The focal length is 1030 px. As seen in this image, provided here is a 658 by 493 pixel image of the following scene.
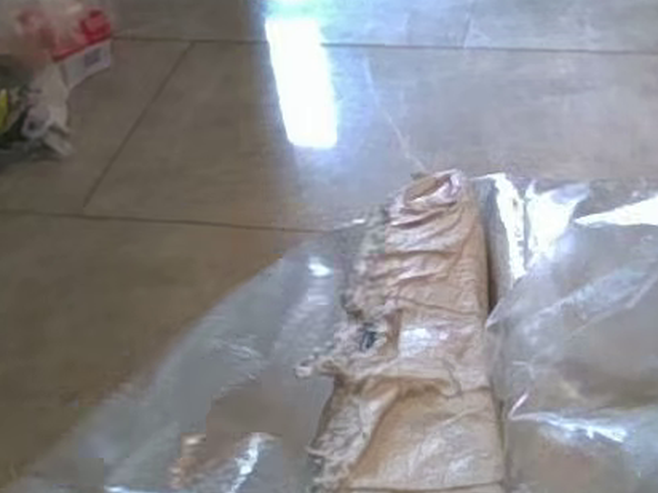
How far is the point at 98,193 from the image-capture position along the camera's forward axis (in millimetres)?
1299

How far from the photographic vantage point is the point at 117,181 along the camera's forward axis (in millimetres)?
1312

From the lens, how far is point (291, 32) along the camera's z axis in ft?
5.058

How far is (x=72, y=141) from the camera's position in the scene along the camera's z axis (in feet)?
4.570

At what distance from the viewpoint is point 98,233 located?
123.7 centimetres

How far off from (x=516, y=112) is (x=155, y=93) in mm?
503

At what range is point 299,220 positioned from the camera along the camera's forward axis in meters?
1.196

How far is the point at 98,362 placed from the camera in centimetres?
107.3

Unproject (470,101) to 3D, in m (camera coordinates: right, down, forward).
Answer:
(0.185, -0.189, 1.345)

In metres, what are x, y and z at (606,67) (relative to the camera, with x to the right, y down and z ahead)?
(0.369, -0.238, 1.365)

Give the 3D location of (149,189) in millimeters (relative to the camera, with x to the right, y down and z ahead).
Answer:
(-219, -70, 1291)

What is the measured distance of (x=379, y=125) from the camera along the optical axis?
1.332 metres

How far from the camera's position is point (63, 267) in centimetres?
119.9
